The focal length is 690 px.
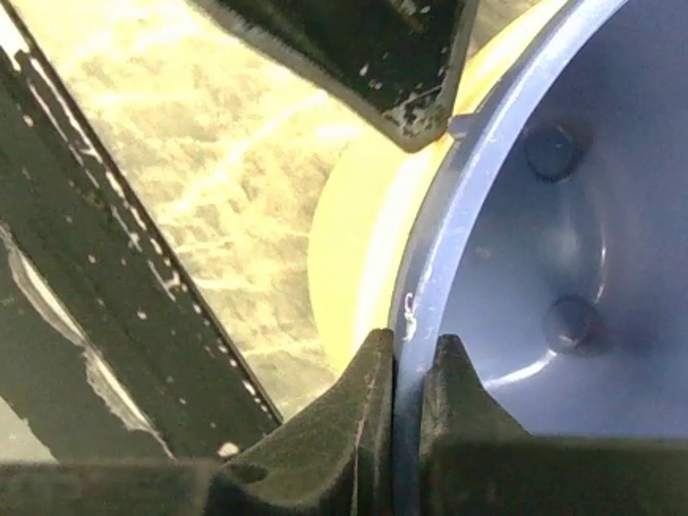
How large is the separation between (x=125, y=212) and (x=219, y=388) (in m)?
0.12

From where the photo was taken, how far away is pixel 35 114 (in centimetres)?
37.7

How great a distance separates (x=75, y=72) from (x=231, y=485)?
37.8 cm

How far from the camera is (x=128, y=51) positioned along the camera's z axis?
1.238ft

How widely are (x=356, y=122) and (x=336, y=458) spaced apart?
34.1 centimetres

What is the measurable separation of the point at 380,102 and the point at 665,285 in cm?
17.6

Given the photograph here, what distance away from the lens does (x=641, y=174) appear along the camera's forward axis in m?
0.26

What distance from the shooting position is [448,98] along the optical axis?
15.7 cm

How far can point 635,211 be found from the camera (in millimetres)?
271

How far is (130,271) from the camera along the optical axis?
1.330 feet

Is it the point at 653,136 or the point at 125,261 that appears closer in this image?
the point at 653,136

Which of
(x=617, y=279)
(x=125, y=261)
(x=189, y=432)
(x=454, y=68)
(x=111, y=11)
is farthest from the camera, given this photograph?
(x=189, y=432)

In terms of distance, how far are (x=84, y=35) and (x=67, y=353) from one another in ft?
0.56

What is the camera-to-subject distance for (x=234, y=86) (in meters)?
0.39

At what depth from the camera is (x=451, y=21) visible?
0.464 feet

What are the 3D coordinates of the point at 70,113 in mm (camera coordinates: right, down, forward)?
(-140, -75, 381)

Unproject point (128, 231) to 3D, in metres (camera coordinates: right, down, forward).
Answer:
(-0.117, -0.015, 0.400)

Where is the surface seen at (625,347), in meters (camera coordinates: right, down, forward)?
(0.117, 0.037, 0.271)

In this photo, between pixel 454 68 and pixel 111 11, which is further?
pixel 111 11

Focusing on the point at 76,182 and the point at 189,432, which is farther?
the point at 189,432

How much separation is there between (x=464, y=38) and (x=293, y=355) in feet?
1.03

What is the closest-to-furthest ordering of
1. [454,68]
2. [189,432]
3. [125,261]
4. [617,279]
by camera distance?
[454,68] → [617,279] → [125,261] → [189,432]

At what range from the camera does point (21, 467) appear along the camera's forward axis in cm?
3.6
